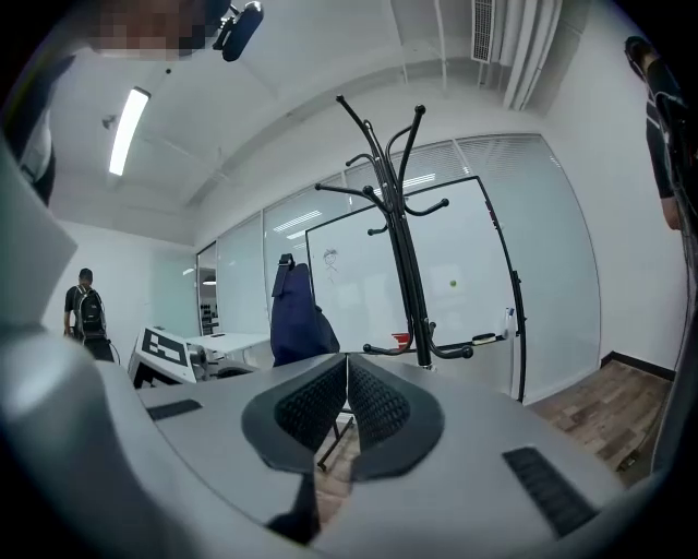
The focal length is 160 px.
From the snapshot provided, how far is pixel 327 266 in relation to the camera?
3.452 ft

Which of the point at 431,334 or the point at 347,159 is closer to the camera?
the point at 431,334

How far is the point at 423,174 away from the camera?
1.203 meters

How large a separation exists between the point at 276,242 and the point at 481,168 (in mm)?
2106

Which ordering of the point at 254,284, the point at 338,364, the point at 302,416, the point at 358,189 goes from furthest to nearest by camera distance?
the point at 254,284, the point at 358,189, the point at 338,364, the point at 302,416

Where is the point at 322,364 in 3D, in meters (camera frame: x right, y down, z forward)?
(-0.016, 0.051, 0.087)

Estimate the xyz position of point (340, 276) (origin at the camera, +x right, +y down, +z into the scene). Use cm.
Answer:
(-6.1, 1.1, 101.1)

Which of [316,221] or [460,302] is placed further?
[316,221]

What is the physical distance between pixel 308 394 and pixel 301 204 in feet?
5.949

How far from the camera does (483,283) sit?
691 mm

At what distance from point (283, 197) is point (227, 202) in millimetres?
1327

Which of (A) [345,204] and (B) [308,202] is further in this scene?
(B) [308,202]

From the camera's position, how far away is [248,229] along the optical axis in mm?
1931

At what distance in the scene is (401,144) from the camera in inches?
49.68

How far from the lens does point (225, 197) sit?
7.289 feet

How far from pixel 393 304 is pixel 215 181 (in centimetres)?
363.5

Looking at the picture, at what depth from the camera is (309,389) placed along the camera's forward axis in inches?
2.68

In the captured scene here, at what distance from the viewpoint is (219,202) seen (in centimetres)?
227.9

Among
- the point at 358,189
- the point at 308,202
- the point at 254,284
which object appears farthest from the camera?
the point at 254,284

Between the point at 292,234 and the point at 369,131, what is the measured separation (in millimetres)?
1400

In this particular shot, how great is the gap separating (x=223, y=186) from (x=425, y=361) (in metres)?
3.623

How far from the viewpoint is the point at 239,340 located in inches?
54.58

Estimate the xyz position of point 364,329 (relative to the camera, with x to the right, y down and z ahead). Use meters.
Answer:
(0.082, 0.313, 0.925)
